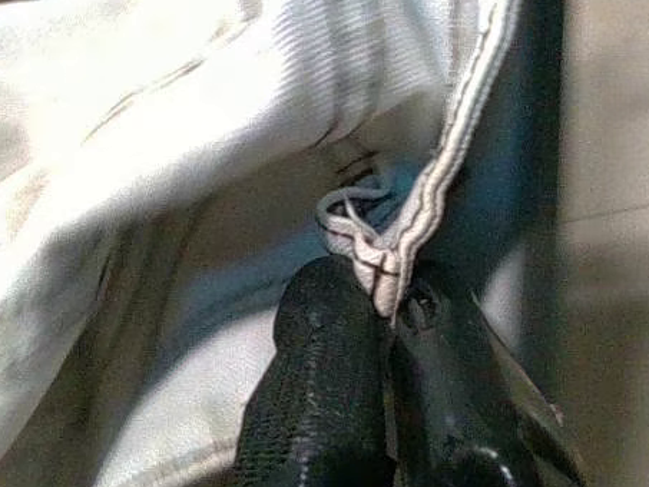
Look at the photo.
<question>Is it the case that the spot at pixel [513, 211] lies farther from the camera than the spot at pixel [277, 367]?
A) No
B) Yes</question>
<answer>B</answer>
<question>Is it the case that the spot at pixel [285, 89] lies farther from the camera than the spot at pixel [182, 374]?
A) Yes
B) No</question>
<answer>B</answer>
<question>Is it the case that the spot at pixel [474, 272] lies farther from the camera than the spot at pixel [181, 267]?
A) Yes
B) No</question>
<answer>B</answer>
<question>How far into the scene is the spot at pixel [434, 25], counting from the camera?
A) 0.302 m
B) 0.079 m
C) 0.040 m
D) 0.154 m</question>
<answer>B</answer>
